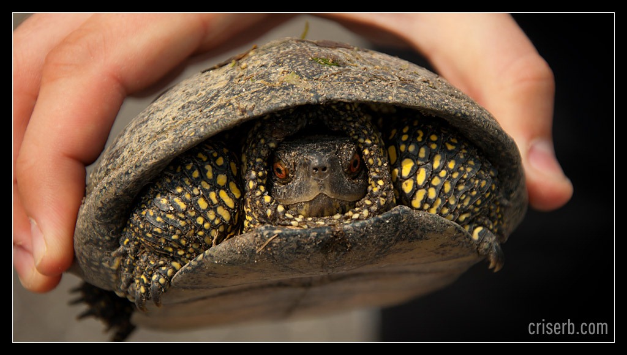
From the camera, how far is the turtle shell?
Options: 15.2cm | 9.7cm
15.2cm

What is the true 3D distance from the turtle at <292, 191> to the turtle shell at <288, 251>?
1.6cm

How far from the camera would you say the turtle is?
Options: 16.0cm | 8.2cm
16.0cm

